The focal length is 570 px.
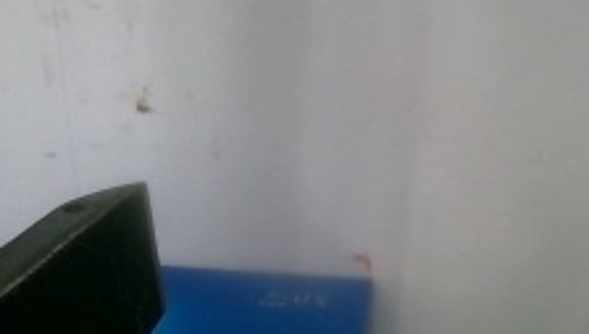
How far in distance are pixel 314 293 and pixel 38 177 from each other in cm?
15.9

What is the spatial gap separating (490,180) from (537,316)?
0.264 feet

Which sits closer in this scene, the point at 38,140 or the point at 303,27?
the point at 303,27

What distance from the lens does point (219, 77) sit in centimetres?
29.1

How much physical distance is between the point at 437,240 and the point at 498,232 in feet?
0.102

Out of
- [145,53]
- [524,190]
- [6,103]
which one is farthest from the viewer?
[6,103]

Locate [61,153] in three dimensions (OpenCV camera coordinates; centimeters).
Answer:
(-11.9, -0.6, 31.7)

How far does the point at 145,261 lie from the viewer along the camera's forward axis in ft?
0.314

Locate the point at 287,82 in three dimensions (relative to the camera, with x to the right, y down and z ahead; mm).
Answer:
(-2, -41, 284)

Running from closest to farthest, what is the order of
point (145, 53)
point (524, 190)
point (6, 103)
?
1. point (524, 190)
2. point (145, 53)
3. point (6, 103)

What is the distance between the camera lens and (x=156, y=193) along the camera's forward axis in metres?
0.312

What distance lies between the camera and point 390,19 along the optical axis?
0.267 meters

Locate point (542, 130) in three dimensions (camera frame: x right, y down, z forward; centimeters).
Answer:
(12.0, -1.8, 26.3)

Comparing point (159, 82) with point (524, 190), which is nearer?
point (524, 190)

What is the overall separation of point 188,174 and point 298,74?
0.256 feet

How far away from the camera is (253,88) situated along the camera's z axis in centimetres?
28.8

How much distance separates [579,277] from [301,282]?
0.476ft

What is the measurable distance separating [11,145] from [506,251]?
26.3cm

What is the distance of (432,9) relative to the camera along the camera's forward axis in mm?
262

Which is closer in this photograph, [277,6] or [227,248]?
[277,6]

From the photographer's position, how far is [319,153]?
0.289 metres

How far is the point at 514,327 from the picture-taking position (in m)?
0.289

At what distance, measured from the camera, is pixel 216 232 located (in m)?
0.310
